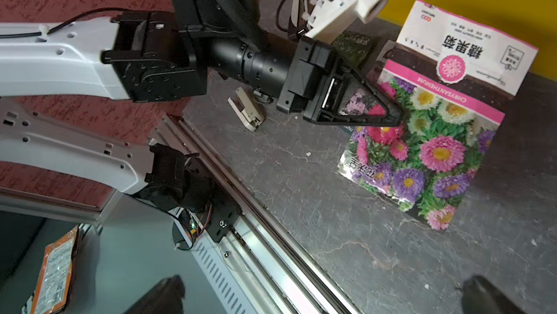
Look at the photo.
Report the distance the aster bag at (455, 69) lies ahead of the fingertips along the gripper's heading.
Around 20.1 centimeters
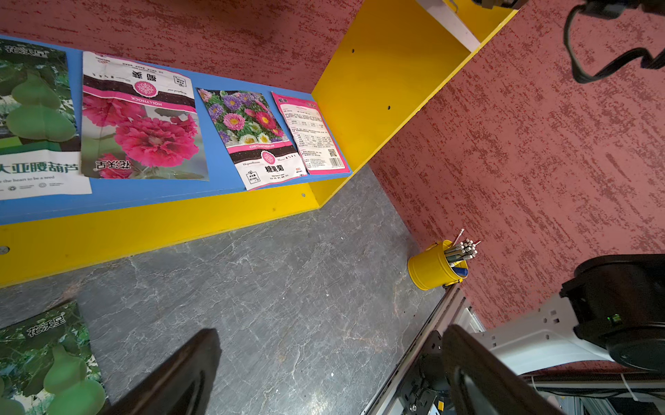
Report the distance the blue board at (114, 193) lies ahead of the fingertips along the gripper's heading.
Around 14.7 centimeters
